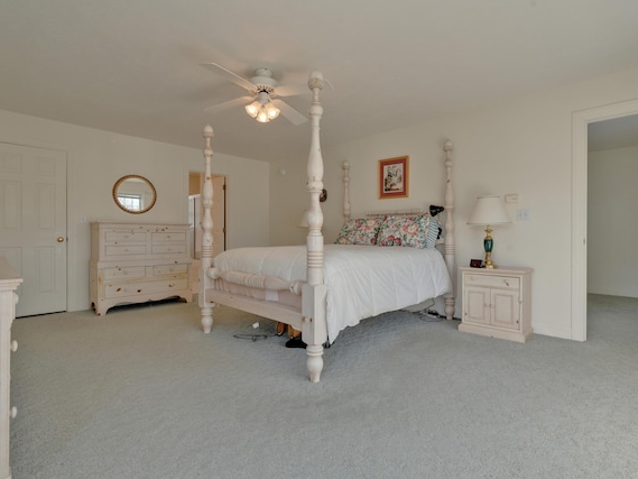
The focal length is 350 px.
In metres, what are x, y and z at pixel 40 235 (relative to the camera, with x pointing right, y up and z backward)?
(-3.23, 0.05, -4.14)

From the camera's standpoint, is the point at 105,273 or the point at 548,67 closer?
the point at 548,67

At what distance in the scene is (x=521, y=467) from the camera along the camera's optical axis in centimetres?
139

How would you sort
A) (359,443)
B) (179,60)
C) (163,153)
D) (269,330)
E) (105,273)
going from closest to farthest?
(359,443) < (179,60) < (269,330) < (105,273) < (163,153)

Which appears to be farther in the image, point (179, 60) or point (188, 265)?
point (188, 265)

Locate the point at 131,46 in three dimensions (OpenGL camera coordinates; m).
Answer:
(-1.30, 1.34, -2.45)

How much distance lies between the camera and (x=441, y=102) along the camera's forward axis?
3.48m

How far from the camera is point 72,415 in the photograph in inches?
72.8

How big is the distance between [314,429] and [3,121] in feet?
15.0

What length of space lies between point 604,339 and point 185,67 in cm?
420

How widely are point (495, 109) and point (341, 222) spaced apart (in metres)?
2.35

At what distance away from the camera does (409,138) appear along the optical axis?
4.23 meters

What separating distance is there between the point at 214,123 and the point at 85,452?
11.4 feet

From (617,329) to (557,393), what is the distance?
1971 mm

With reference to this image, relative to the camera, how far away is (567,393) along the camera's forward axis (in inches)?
79.7

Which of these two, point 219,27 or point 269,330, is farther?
point 269,330

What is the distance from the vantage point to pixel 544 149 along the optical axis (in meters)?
3.24

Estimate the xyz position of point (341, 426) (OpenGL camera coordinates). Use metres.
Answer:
(0.11, -0.92, -1.72)

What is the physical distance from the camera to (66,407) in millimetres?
1930

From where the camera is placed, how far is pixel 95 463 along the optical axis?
147 cm

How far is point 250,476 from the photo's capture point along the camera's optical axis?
1379 mm

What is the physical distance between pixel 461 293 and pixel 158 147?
440 cm

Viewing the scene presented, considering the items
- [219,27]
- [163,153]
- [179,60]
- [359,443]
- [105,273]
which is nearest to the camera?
[359,443]
